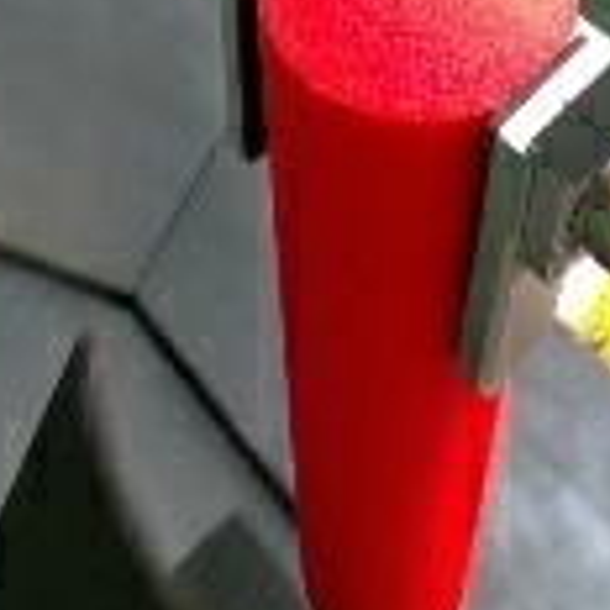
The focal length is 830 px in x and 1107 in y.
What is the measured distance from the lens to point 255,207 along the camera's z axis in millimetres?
566

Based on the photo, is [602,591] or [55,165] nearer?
[602,591]

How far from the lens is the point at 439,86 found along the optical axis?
119 mm

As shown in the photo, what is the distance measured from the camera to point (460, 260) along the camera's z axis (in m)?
0.13

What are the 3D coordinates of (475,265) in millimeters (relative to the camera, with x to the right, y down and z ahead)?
(26, -4, 127)

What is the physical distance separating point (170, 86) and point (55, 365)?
0.22 meters

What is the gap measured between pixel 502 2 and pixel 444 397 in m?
0.05

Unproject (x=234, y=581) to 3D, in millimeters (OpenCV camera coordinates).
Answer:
(-25, 73, 287)

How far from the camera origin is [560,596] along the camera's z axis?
0.40 metres

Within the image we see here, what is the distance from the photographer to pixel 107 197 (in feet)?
1.66

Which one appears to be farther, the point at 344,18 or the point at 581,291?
the point at 581,291

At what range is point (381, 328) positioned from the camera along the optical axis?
140mm

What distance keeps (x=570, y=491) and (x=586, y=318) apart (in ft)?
0.51

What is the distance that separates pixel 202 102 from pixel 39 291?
190mm

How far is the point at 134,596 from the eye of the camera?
19.0cm

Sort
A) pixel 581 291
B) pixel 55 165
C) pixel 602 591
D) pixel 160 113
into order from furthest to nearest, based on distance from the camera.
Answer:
pixel 581 291 → pixel 160 113 → pixel 55 165 → pixel 602 591

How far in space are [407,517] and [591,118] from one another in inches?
3.01

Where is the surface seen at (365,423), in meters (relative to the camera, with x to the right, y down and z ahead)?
(0.011, 0.017, 0.152)

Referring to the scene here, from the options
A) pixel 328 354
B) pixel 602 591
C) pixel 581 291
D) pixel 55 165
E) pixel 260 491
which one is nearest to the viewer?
pixel 328 354

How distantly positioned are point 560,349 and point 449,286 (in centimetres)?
38.9

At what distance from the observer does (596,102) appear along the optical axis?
110 millimetres

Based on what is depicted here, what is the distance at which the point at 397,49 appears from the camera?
0.402 ft

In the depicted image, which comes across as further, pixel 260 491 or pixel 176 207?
pixel 176 207
